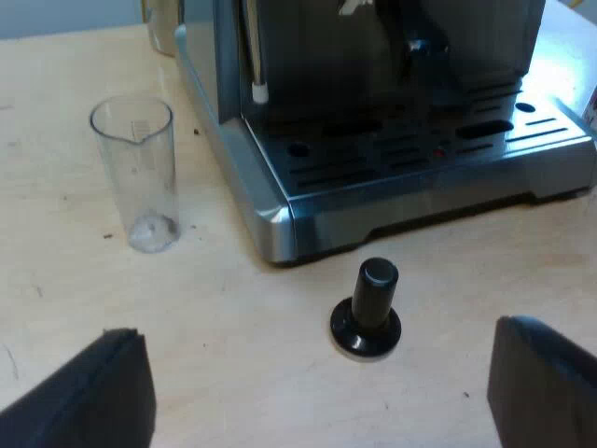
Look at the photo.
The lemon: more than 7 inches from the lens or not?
lemon not visible
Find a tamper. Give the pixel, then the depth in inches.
(366, 308), 14 inches
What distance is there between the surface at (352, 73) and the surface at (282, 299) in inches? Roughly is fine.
8
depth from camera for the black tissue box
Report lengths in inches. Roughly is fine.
no black tissue box in view
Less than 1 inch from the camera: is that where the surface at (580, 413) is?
no
